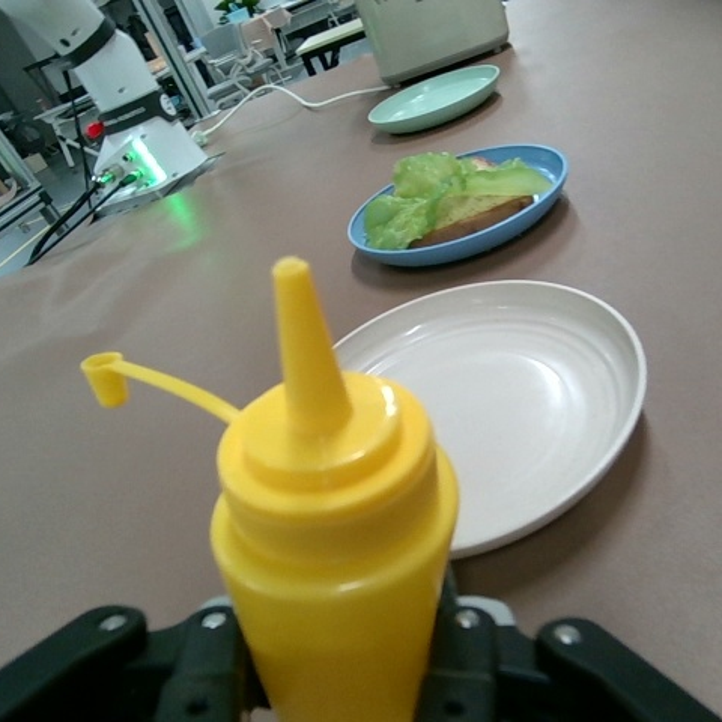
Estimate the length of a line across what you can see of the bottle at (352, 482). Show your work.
Physical size: about 4.2 cm
Edge pixels: (215, 559), (433, 437)
Apparent size = sqrt((433 - 215)^2 + (559 - 437)^2) = 250 px
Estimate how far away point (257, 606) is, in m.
0.10
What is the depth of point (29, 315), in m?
0.73
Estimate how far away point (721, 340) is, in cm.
30.0
